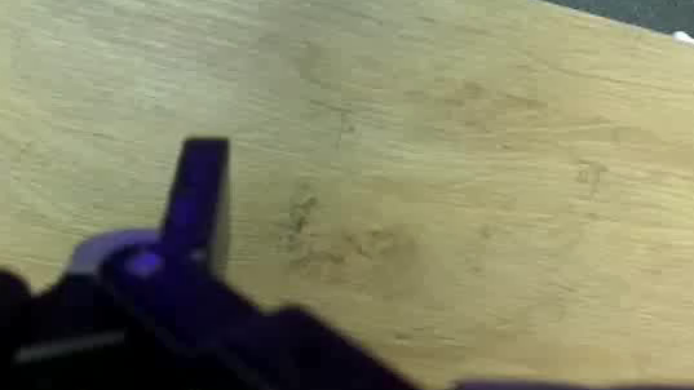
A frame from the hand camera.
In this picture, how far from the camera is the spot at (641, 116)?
46.0 cm
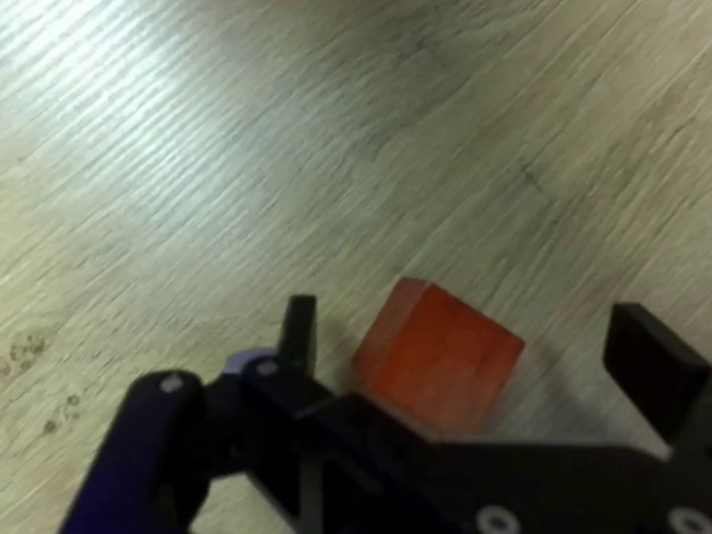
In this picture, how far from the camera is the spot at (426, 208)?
21.0 cm
